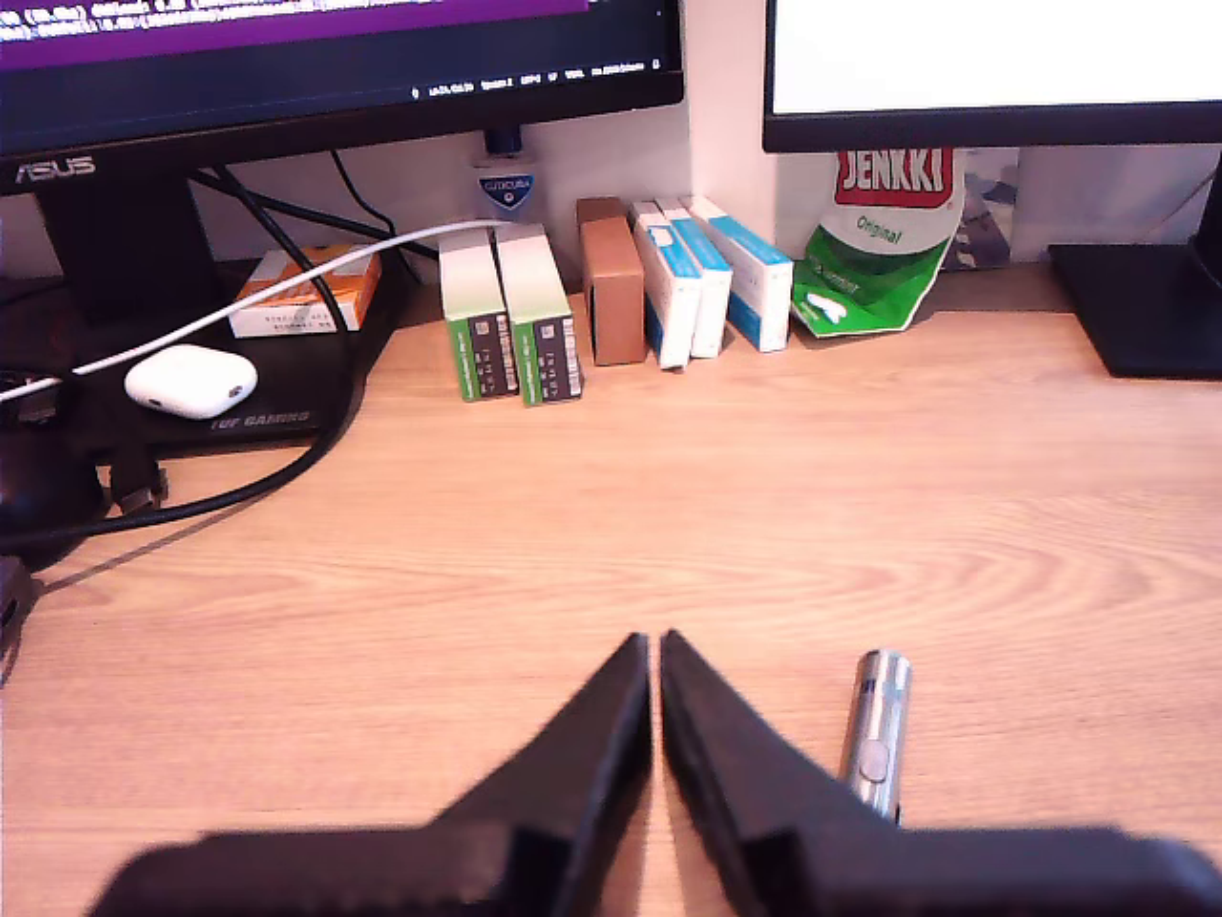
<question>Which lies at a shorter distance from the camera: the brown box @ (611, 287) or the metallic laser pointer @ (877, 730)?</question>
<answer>The metallic laser pointer</answer>
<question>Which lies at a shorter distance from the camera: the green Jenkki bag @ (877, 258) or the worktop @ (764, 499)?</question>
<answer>The worktop</answer>
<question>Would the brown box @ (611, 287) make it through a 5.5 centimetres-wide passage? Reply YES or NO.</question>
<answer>YES</answer>
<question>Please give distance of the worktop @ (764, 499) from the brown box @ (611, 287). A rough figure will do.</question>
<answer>6 inches</answer>
